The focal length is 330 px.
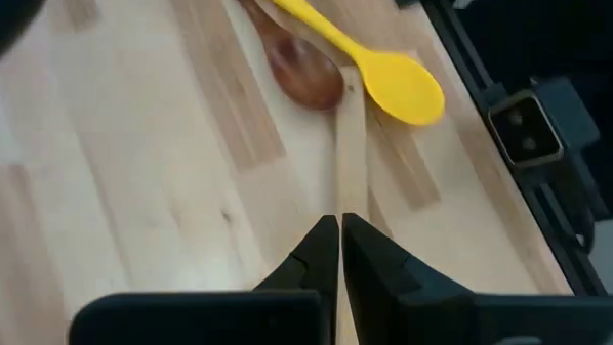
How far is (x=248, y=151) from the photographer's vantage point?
0.238m

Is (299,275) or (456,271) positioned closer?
(299,275)

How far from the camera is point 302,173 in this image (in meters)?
0.235

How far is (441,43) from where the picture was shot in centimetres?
24.8

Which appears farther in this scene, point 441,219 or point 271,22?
point 271,22

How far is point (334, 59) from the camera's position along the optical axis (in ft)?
0.808

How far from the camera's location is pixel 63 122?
0.795 ft

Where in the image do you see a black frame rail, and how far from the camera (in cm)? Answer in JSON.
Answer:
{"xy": [552, 226], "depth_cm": 22.6}

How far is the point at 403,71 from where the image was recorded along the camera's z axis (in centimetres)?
23.2

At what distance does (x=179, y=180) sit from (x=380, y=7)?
19.8 centimetres

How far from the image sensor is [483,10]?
9.91 inches

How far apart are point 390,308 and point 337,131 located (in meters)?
0.185

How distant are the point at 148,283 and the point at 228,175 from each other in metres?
0.090

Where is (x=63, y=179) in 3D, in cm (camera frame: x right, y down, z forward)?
(-17.3, 0.5, 23.6)

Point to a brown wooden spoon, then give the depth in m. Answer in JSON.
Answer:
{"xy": [304, 72], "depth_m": 0.233}

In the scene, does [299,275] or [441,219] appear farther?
[441,219]

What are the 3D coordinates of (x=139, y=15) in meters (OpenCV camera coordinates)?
(-0.128, -0.120, 0.254)

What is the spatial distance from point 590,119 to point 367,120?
13.0cm

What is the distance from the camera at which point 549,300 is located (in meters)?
0.035
